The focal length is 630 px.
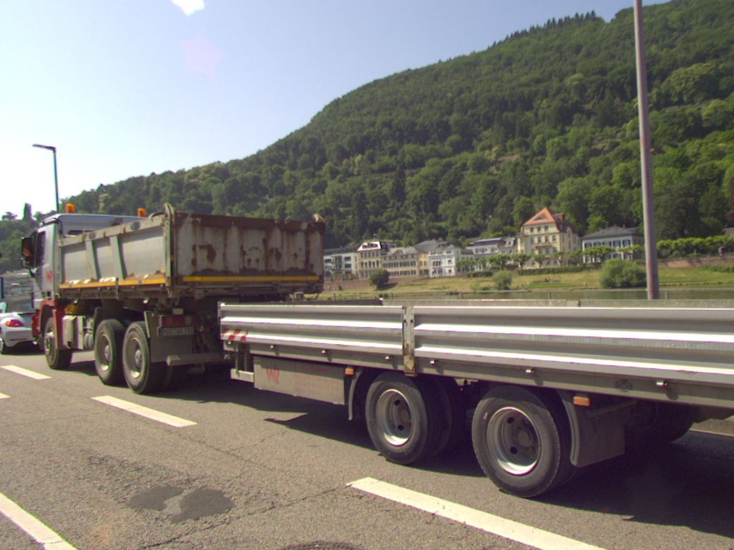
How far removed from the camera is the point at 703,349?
3.42 metres

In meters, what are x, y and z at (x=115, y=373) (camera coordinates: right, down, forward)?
(-4.00, 1.53, 10.37)

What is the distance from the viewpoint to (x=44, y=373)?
1325 cm

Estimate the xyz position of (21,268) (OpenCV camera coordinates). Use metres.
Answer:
(-7.28, -0.14, 13.80)

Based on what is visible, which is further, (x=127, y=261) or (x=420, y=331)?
(x=127, y=261)

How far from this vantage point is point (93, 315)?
11.5m

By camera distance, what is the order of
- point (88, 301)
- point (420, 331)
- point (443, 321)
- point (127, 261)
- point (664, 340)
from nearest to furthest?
point (664, 340) < point (420, 331) < point (443, 321) < point (127, 261) < point (88, 301)

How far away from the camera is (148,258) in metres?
9.19

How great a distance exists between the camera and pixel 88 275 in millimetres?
11274

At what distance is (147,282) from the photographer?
9.00 metres

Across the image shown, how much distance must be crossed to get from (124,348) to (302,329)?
4.79 metres

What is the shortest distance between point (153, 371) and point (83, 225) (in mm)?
5406

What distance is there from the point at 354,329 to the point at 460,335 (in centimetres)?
98

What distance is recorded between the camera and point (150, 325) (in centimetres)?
935

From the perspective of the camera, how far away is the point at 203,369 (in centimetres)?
982

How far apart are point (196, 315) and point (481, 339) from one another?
5858 millimetres

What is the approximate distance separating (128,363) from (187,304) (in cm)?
146

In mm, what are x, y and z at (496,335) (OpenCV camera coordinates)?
(990, 447, 4782)

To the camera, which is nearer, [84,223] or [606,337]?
[606,337]

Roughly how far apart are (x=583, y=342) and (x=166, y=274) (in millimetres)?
6332

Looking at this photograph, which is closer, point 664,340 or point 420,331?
point 664,340

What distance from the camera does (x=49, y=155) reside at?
26404 millimetres

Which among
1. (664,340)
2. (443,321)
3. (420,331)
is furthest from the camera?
(443,321)
